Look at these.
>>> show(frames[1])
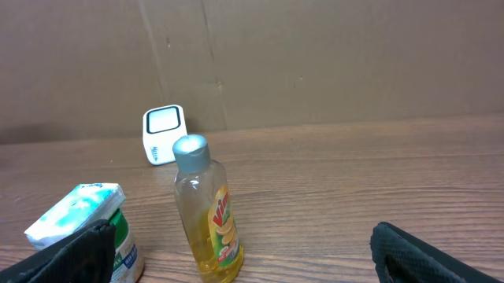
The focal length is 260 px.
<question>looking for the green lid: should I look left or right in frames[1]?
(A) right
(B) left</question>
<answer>B</answer>
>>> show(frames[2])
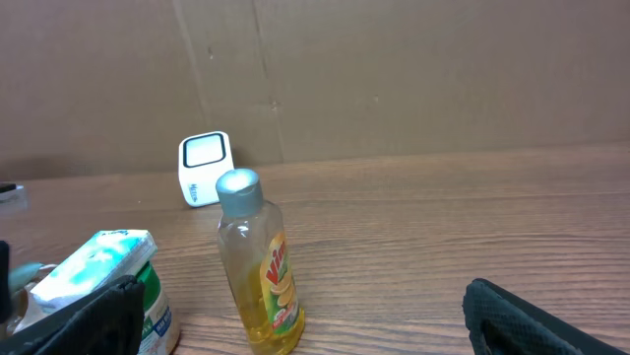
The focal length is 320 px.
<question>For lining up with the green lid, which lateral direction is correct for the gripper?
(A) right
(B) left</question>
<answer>B</answer>
